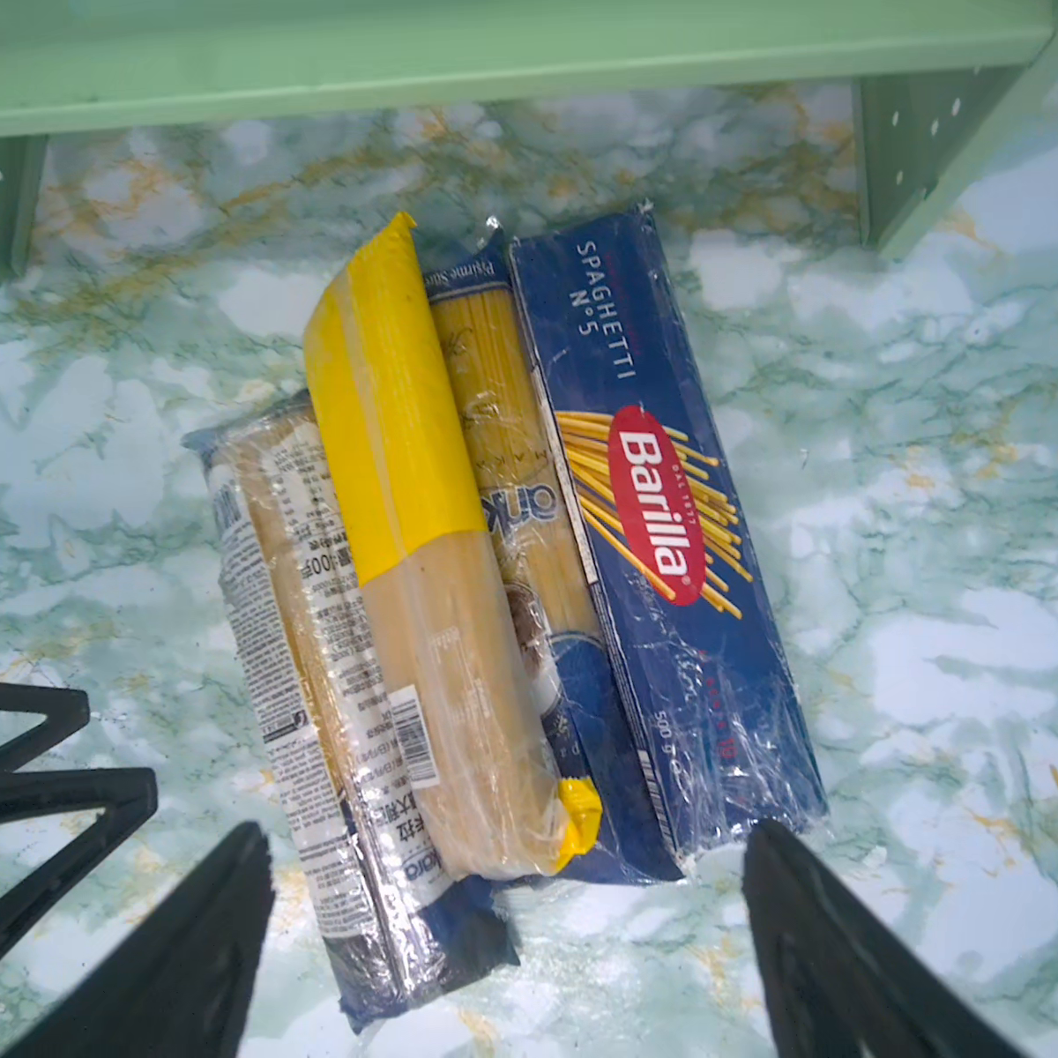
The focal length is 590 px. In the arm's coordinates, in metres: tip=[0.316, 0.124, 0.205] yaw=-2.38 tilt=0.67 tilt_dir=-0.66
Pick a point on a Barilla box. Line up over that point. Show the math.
Barilla box: pixel (643, 468)
Spot straight below the gripper: (540, 725)
Gap right in the picture ≈ 0.044 m
Gap up in the picture ≈ 0.098 m
Picture right, in the arm's axes = (cos(yaw), sin(yaw)) = (cos(-2.38), sin(-2.38)) = (-0.724, -0.690)
Picture up, in the arm's axes = (-sin(yaw), cos(yaw)) = (0.690, -0.724)
Move = gap right * picture right + gap up * picture up = 0.044 * (-0.724, -0.690) + 0.098 * (0.690, -0.724) = (0.036, -0.101) m
New position = tip + move = (0.316, 0.124) + (0.036, -0.101) = (0.352, 0.023) m
Distance to move = sqrt(0.036^2 + (-0.101)^2) = 0.107 m
Already lined up (within 0.02 m)? 0.107 >= 0.02, so no
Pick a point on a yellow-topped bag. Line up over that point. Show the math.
Yellow-topped bag: pixel (507, 824)
Spot straight below the gripper: (540, 725)
Gap right in the picture ≈ -0.012 m
Gap up in the picture ≈ -0.030 m
Picture right, in the arm's axes = (cos(yaw), sin(yaw)) = (cos(-2.38), sin(-2.38)) = (-0.724, -0.690)
Picture up, in the arm's axes = (-sin(yaw), cos(yaw)) = (0.690, -0.724)
Move = gap right * picture right + gap up * picture up = -0.012 * (-0.724, -0.690) + (-0.030) * (0.690, -0.724) = (-0.012, 0.030) m
New position = tip + move = (0.316, 0.124) + (-0.012, 0.030) = (0.304, 0.154) m
Distance to move = sqrt((-0.012)^2 + 0.030^2) = 0.032 m
Already lined up (within 0.02 m)? 0.032 >= 0.02, so no
